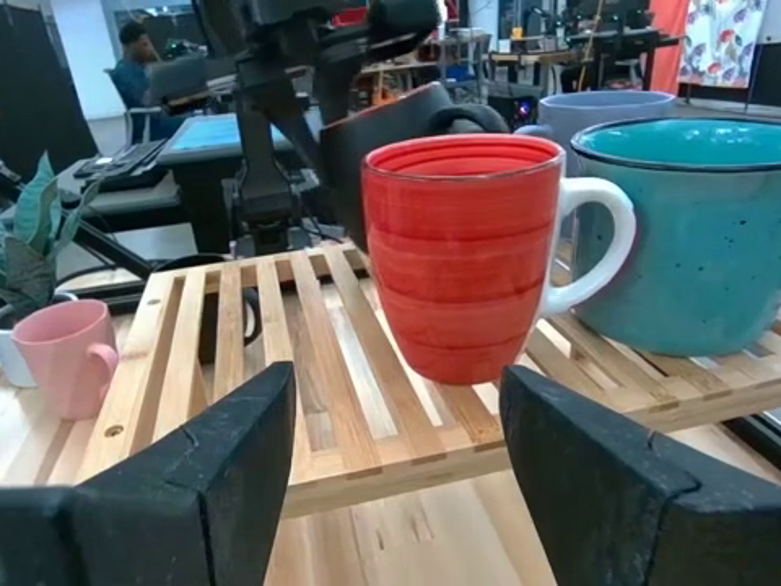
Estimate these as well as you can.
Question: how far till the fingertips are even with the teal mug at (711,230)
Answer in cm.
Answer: Approximately 12.9 cm.

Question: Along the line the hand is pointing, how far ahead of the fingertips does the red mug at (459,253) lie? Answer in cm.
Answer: Approximately 11.3 cm.

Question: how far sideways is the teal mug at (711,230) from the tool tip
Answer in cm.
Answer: Right by 14.5 cm.

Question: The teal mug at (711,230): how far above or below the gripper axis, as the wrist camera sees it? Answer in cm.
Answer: Up by 0.4 cm.

